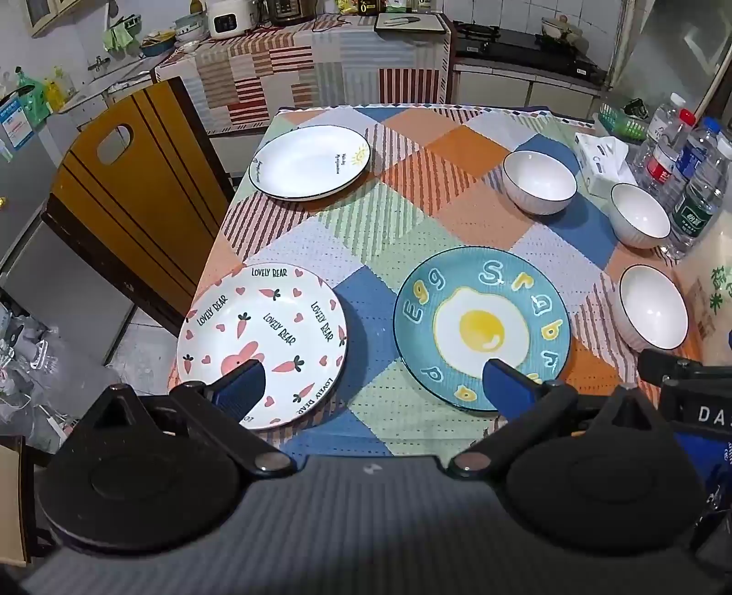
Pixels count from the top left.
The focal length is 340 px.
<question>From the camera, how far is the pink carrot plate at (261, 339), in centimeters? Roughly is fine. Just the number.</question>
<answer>38</answer>
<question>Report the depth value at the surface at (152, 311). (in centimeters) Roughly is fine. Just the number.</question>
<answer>56</answer>
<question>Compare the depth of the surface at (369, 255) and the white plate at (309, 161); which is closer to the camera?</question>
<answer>surface at (369, 255)</answer>
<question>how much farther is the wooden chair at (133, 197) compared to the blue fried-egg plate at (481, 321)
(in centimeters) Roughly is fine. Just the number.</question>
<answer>13</answer>
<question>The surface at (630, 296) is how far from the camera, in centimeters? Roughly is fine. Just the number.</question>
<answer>36</answer>
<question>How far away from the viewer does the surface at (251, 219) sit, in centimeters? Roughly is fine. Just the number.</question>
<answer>50</answer>
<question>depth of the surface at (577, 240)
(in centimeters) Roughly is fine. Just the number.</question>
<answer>44</answer>
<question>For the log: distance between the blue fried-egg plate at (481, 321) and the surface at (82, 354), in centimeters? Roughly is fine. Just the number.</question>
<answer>162</answer>
